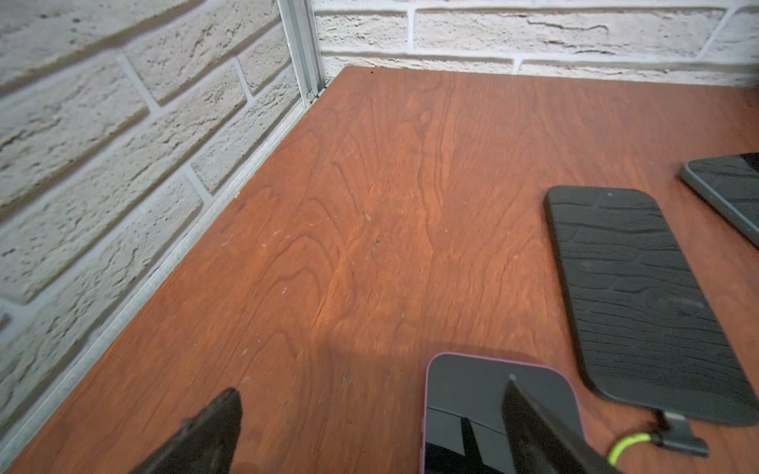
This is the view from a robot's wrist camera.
State whether the dark plug at 678,435 appears left or right of the gripper.
A) right
B) left
A
Can you tell me the distance from the gripper's fingers to the pink-edged phone at 463,394?
A) 0.094 m
B) 0.065 m
B
How far in front of the tool tip does the dark plug at 678,435 sit along the gripper's pointing direction, ignoring sideways offset? Measure in m.
0.006 m.
